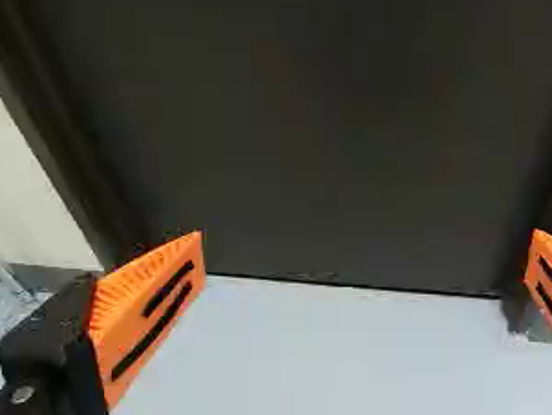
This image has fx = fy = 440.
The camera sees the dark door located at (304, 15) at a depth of 0.62m.
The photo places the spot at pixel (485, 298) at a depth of 1.01m.
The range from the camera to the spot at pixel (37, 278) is 1.21m.
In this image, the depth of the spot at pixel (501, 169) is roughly 0.75m.
